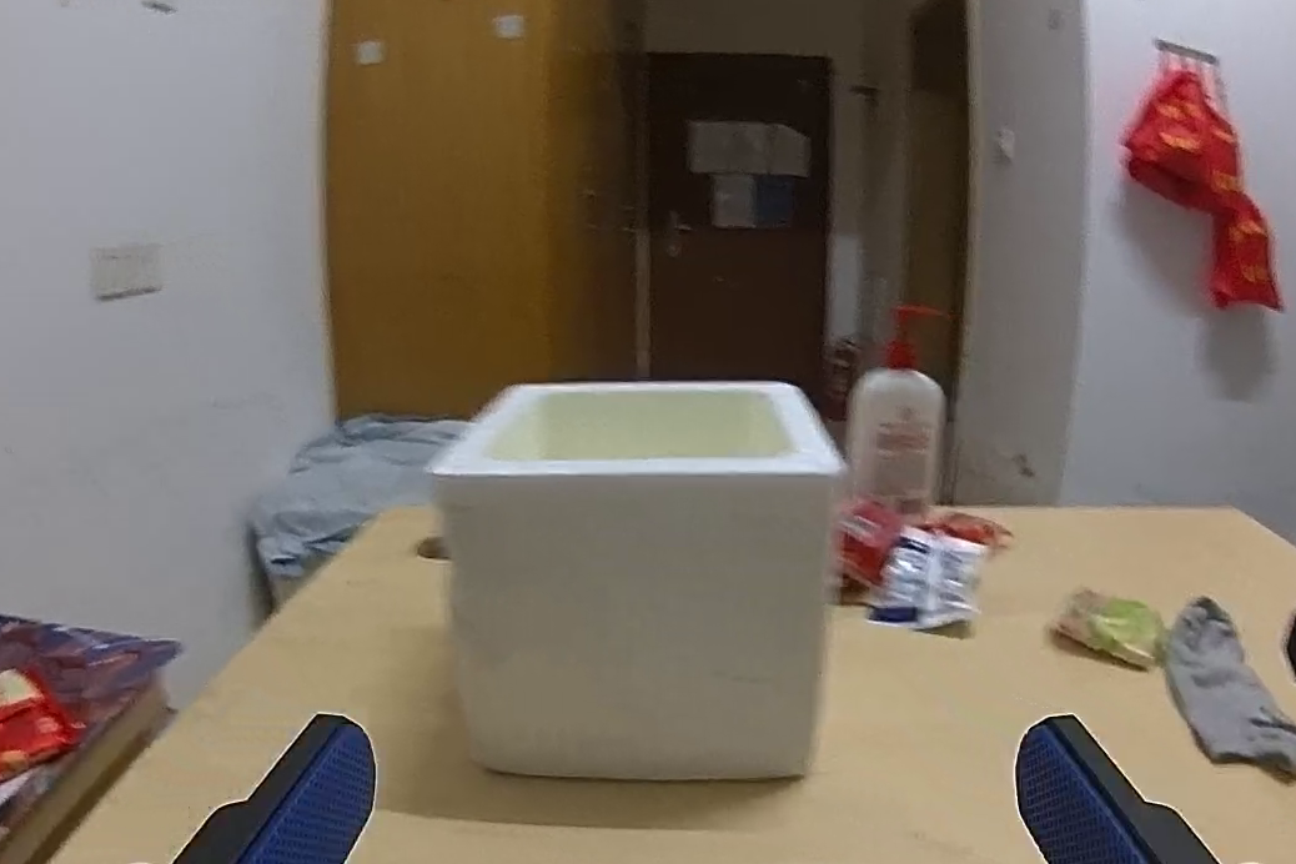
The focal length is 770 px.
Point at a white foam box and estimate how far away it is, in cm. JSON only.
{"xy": [639, 589], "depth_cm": 32.8}
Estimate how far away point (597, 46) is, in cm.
222.7
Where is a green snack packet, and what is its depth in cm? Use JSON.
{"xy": [1109, 628], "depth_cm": 45.7}
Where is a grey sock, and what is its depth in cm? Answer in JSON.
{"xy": [1229, 689], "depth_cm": 40.0}
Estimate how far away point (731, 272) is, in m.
4.18
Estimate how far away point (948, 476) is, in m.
2.67
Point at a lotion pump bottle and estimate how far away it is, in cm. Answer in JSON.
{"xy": [894, 427], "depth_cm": 62.7}
